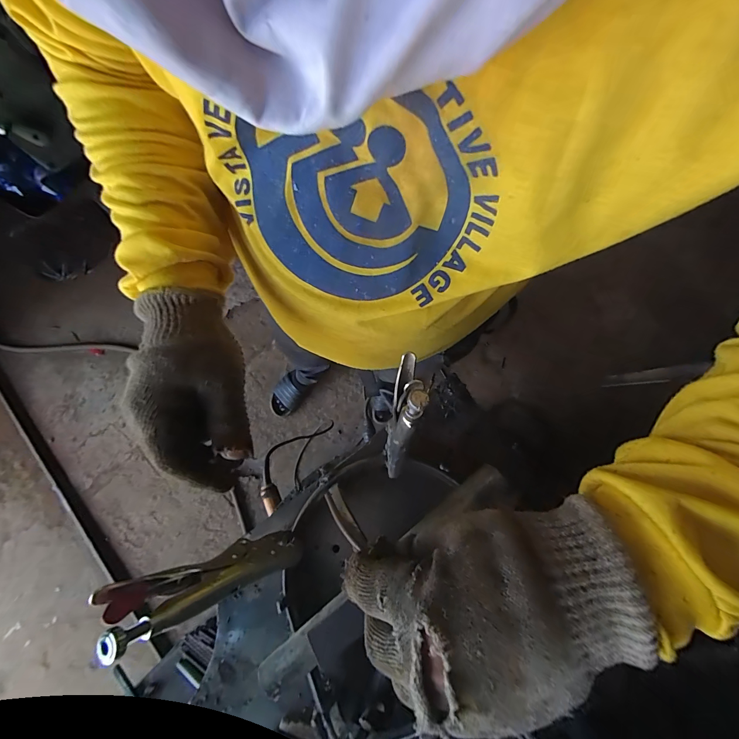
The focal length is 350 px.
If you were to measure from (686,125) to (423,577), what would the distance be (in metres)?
0.217

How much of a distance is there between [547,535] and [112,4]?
26.4 cm

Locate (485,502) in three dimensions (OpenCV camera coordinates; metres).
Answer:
(0.114, 0.131, 0.340)

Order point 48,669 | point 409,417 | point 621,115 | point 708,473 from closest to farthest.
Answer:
point 621,115
point 708,473
point 409,417
point 48,669

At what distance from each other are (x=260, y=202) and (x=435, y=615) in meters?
0.260

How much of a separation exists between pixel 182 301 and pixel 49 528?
1.382m

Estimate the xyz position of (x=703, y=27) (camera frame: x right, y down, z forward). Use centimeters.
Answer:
(10.3, -10.5, 10.7)

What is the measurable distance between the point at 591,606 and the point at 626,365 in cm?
121.4

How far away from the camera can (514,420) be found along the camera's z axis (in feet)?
4.017

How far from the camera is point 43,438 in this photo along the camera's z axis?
3.813 feet

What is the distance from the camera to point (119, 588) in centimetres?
22.1

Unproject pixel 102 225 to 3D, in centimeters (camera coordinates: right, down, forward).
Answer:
(-102.9, -55.4, 133.5)

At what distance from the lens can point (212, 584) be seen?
24.9 cm

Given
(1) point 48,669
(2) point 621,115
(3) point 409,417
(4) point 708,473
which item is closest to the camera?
(2) point 621,115

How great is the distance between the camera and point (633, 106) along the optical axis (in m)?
0.127

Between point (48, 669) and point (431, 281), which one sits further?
point (48, 669)

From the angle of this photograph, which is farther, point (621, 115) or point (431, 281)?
point (431, 281)

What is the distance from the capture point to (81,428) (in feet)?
3.930

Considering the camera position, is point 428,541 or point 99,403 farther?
point 99,403

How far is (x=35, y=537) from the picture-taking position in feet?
3.653

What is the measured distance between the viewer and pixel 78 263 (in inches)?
50.66

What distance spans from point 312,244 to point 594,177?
0.160 meters

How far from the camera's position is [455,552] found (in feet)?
0.565
